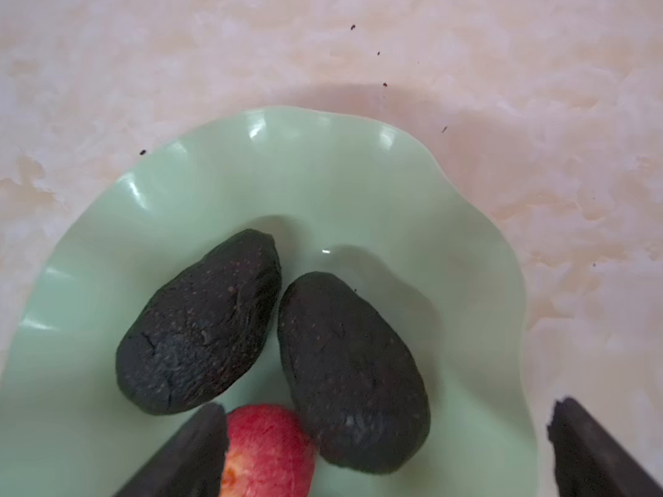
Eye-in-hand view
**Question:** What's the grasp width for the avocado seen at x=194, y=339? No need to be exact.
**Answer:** 5 centimeters

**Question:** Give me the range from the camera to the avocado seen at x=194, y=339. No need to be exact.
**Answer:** 19 centimeters

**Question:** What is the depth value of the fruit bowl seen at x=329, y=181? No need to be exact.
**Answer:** 22 centimeters

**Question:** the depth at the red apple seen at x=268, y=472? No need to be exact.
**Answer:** 17 centimeters

